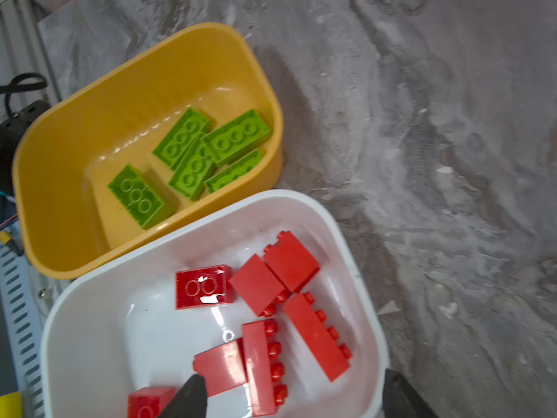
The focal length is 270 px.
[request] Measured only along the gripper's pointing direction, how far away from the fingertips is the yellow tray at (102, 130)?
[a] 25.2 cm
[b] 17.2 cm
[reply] [a]
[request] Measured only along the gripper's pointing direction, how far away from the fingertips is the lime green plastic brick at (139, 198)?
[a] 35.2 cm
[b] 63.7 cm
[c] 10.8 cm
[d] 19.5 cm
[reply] [d]
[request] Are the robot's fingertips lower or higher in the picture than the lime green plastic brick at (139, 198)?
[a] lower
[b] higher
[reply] [a]
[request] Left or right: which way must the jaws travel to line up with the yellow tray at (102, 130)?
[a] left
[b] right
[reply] [a]
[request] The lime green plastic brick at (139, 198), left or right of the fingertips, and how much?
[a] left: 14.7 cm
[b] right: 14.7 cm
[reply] [a]
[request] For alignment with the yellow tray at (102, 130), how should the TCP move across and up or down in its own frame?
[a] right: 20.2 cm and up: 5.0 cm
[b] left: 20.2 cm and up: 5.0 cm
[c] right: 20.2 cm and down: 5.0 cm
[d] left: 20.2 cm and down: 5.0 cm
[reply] [b]
